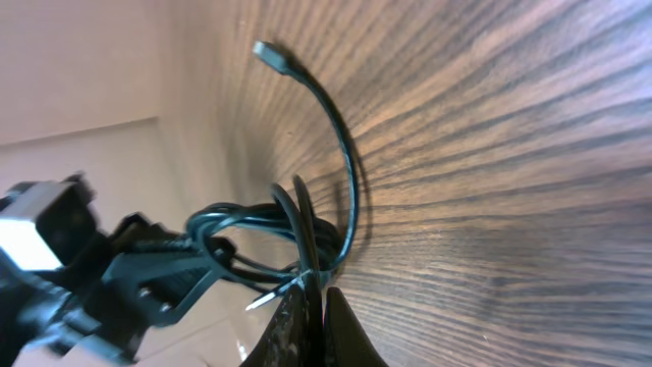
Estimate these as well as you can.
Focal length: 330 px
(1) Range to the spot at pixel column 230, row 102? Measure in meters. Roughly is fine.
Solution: 0.31 m
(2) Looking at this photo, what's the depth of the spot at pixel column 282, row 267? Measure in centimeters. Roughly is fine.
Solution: 33 cm
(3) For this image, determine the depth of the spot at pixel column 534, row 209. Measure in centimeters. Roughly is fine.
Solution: 9 cm
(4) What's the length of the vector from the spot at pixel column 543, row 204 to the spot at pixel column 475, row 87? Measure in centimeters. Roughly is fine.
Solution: 4 cm
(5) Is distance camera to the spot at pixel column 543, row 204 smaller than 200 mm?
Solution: yes
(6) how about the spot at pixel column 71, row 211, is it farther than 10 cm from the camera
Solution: yes
